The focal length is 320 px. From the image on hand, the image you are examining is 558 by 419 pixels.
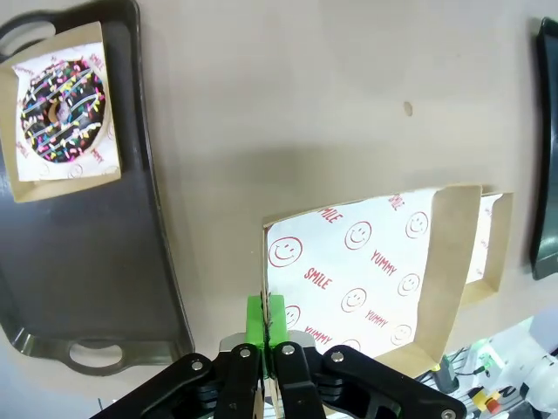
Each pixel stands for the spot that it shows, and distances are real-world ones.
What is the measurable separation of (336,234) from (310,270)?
0.073ft

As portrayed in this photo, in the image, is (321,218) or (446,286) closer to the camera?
(321,218)

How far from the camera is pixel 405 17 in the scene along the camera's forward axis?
27.0 cm

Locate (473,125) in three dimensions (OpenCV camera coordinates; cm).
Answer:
(23.7, -10.7, 31.2)

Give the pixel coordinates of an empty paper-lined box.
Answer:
[375,270]

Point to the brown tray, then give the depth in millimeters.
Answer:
[132,288], 319 millimeters

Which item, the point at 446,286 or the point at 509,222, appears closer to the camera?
the point at 446,286

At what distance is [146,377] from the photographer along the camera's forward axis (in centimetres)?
36.4

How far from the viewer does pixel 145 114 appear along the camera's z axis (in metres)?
0.273

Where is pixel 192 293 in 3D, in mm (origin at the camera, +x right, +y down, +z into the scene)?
(-90, 86, 335)

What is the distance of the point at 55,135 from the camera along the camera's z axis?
8.76 inches

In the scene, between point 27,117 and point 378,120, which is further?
point 378,120

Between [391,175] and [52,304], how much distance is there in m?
0.430

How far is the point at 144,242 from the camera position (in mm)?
305

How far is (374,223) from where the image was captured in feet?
0.543

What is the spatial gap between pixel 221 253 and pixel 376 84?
0.236m

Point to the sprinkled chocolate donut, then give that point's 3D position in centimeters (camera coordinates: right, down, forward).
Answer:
[62, 110], at (-18.2, -9.1, 21.9)

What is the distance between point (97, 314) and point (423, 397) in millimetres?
365

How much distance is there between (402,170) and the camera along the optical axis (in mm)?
321

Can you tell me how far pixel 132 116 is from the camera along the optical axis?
0.269 metres
